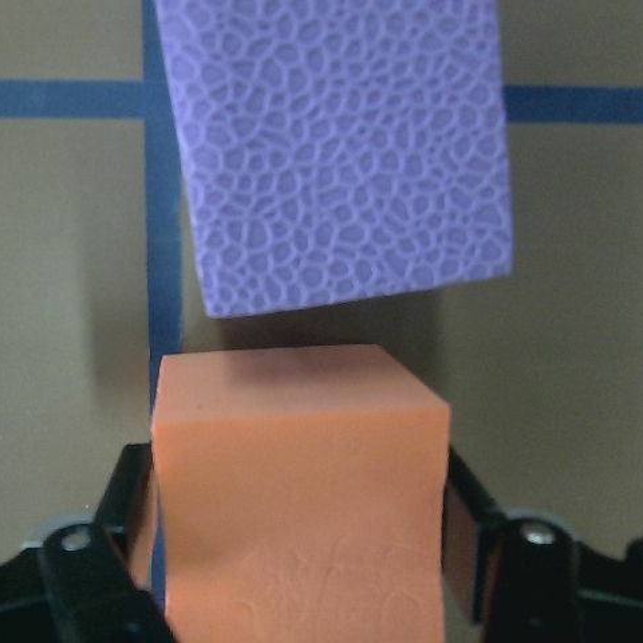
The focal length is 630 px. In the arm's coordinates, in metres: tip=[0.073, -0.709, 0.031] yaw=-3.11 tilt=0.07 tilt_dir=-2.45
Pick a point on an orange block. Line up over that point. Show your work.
Orange block: at (302, 456)
Going straight down, the gripper lands at: (287, 471)
Offset right in the picture ≈ 0.000 m
Offset up in the picture ≈ 0.016 m
Picture right, in the arm's axes = (cos(yaw), sin(yaw)) = (cos(-3.11), sin(-3.11)) = (-1.000, -0.032)
Picture up, in the arm's axes = (-sin(yaw), cos(yaw)) = (0.032, -1.000)
Move = offset right × picture right + offset up × picture up = 0.000 × (-1.000, -0.032) + 0.016 × (0.032, -1.000) = (0.001, -0.016) m
Target = tip + move = (0.073, -0.709) + (0.001, -0.016) = (0.074, -0.725) m
Length of the move = √(0.001² + (-0.016)²) = 0.016 m
Lined up before the move (within 0.02 m)? 0.016 < 0.02, so yes
